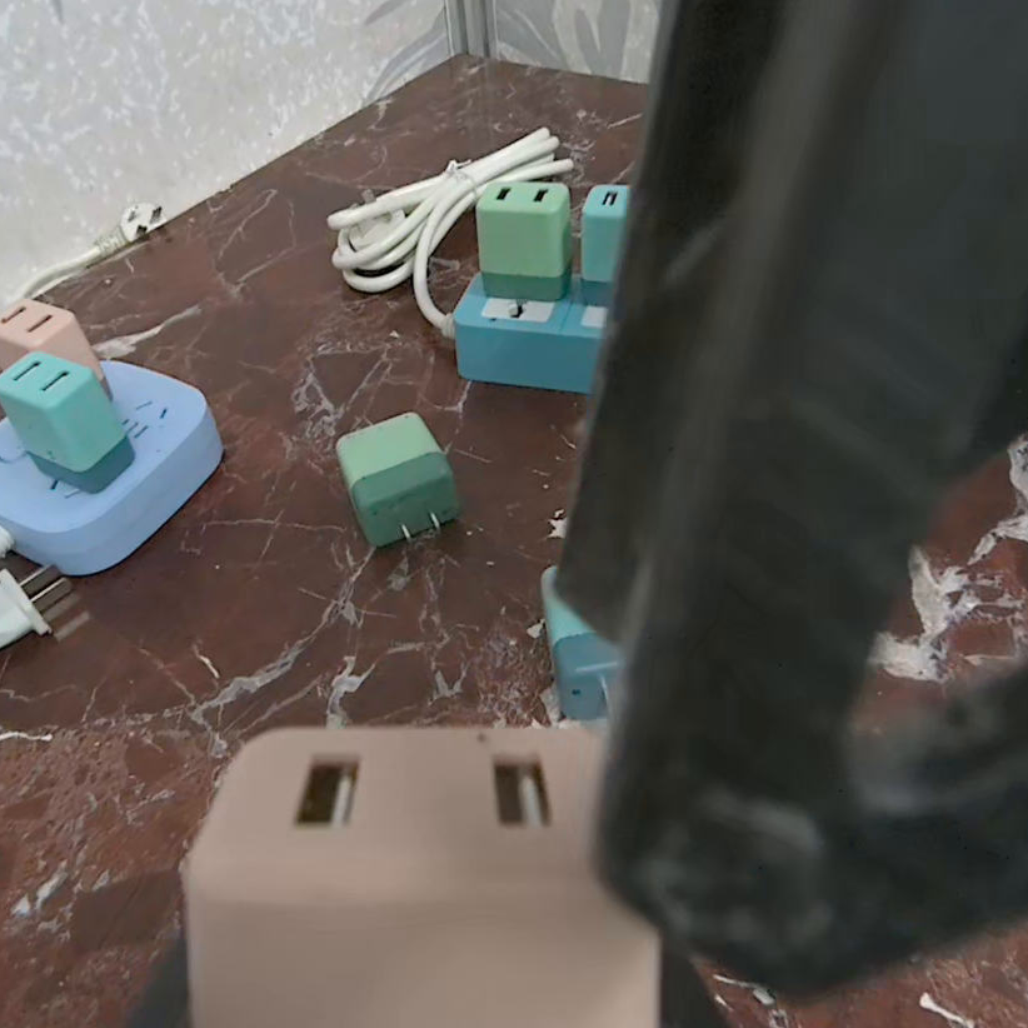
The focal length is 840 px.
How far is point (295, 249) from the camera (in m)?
0.548
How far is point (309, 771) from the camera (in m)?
0.082
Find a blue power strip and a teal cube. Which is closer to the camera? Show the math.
Blue power strip: pixel (534, 345), depth ~ 40.0 cm
Teal cube: pixel (392, 460), depth ~ 35.1 cm
Comparison: 35.1 < 40.0
Closer: teal cube
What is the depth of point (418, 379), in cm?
43.3
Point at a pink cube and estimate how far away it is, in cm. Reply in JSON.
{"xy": [34, 329], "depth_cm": 36.6}
